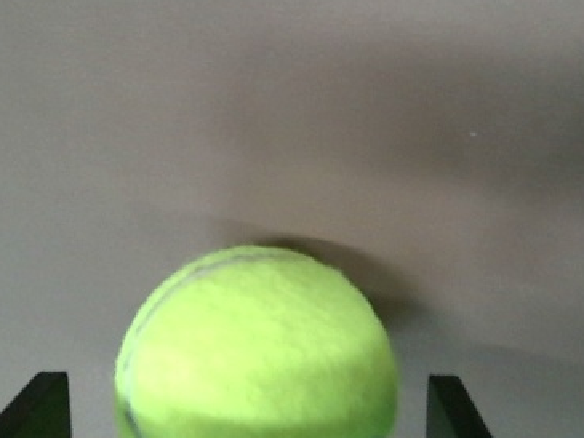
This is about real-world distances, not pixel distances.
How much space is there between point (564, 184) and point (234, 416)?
0.09 m

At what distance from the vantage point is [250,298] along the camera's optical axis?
5.53 inches

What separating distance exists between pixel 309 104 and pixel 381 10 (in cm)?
2.8

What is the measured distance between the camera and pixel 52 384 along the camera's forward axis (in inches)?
5.70

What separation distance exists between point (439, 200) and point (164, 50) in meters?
0.08

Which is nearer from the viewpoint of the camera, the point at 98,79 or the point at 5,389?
the point at 98,79

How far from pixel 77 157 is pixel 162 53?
0.04m

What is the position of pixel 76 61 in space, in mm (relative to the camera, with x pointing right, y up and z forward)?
(-55, 40, 156)

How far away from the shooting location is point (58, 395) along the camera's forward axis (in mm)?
148

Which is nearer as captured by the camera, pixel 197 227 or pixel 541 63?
pixel 541 63

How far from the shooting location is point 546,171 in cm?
13.7

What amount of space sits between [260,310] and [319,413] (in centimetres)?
2.5

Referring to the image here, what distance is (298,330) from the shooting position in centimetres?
13.8

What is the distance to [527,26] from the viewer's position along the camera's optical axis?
0.12 metres

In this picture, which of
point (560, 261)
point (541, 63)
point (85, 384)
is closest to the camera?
point (541, 63)

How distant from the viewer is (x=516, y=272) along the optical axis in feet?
0.49

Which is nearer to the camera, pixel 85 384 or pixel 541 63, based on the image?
pixel 541 63

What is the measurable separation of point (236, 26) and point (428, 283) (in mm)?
80

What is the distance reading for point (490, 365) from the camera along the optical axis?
6.54 inches

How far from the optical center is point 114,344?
20.1 centimetres

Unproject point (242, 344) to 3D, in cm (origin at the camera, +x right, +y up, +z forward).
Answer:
(-1.1, -2.7, 13.5)

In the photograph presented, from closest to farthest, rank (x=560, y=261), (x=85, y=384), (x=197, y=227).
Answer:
1. (x=560, y=261)
2. (x=197, y=227)
3. (x=85, y=384)

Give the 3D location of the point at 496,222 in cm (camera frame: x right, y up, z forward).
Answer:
(4.8, -0.1, 14.6)
